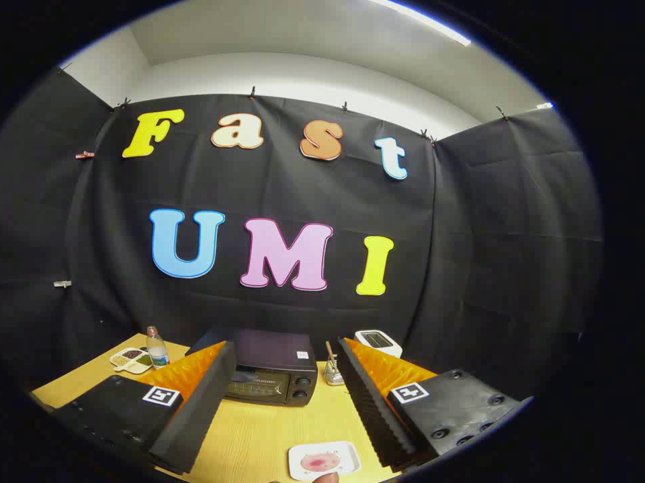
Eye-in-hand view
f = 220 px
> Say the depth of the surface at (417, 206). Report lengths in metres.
Around 1.103m
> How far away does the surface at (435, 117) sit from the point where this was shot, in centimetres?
Around 127.5cm
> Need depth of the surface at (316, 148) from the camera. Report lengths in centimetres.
Around 95.1cm
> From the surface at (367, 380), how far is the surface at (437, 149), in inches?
Around 61.9in
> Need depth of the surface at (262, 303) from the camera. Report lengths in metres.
Around 0.831m
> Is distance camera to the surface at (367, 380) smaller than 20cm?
Yes
